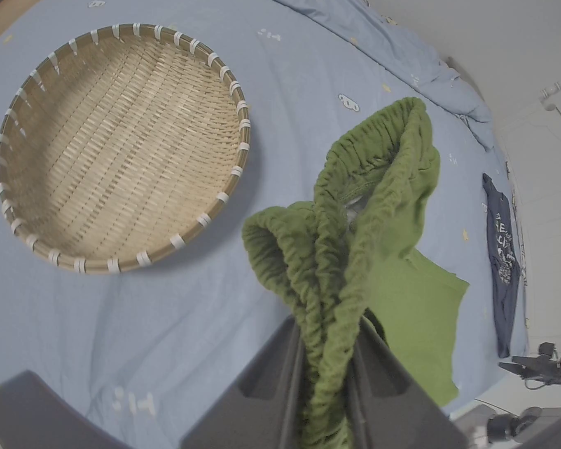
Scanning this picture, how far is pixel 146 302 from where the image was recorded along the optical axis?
21.0cm

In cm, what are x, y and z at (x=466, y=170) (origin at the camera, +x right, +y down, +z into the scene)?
(60.4, -16.9, 51.8)

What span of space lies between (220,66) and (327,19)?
473 mm

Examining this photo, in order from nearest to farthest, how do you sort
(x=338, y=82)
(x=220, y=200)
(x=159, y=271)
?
(x=220, y=200), (x=159, y=271), (x=338, y=82)

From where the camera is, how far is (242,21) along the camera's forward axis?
34.0 cm

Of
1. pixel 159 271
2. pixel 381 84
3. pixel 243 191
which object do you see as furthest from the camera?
pixel 381 84

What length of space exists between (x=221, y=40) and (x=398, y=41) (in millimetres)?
563

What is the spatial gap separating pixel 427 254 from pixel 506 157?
1167 millimetres

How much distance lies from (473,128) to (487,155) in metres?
0.15

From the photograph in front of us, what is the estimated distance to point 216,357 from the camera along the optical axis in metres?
0.22

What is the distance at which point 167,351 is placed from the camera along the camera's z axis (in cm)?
20.4

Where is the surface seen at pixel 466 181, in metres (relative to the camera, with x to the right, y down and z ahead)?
(0.582, -0.128, 0.502)

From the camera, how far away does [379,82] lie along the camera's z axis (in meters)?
0.45

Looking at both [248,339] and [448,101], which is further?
[448,101]

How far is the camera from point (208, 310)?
0.23m

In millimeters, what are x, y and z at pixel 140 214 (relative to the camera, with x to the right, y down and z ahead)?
(-155, -8, 219)

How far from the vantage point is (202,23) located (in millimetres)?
306

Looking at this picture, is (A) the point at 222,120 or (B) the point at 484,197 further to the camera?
(B) the point at 484,197

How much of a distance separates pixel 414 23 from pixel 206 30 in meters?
1.53

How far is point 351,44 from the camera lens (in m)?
0.46

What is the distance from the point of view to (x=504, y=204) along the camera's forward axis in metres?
0.58

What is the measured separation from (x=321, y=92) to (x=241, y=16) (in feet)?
0.87

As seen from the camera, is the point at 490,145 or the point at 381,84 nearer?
the point at 381,84
